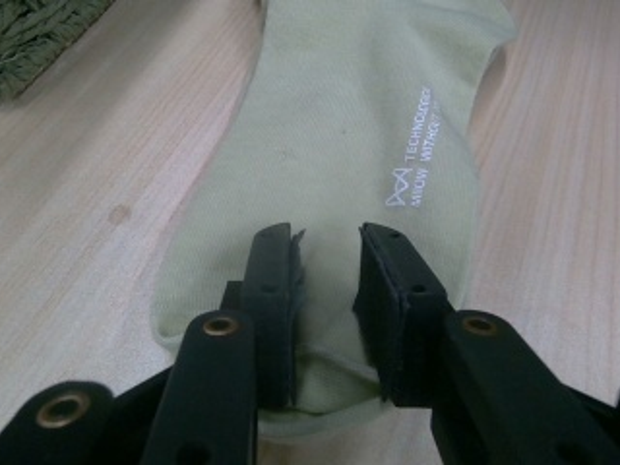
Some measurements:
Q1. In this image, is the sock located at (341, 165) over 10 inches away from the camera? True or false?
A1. False

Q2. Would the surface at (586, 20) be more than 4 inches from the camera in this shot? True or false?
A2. True

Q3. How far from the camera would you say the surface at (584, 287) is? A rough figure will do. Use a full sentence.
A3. The z-distance from the camera to the surface at (584, 287) is 5 inches.

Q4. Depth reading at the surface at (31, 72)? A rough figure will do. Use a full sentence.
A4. The camera's distance to the surface at (31, 72) comes out to 5 inches.

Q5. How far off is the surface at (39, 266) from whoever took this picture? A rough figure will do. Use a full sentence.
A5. In camera coordinates, the surface at (39, 266) has a depth of 4 inches.

